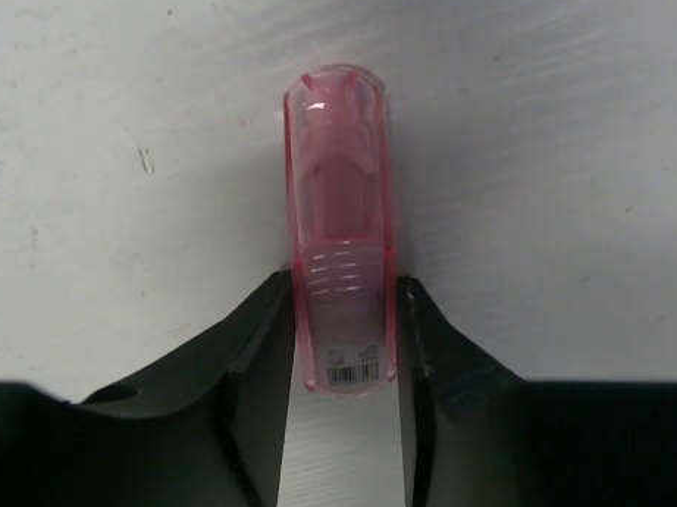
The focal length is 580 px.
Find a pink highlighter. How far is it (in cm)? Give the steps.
Location: (335, 108)
Endpoints: (292, 233), (392, 227)
Span in pixels = √((392 − 292)² + (233 − 227)²) = 100 px
Actual span ≈ 2.3 cm
Depth = focal length × actual span ÷ span in pixels = 580 × 2.3 ÷ 100 = 13.3 cm
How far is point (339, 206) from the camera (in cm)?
12.8
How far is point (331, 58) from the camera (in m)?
0.122
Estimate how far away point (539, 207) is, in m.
0.138
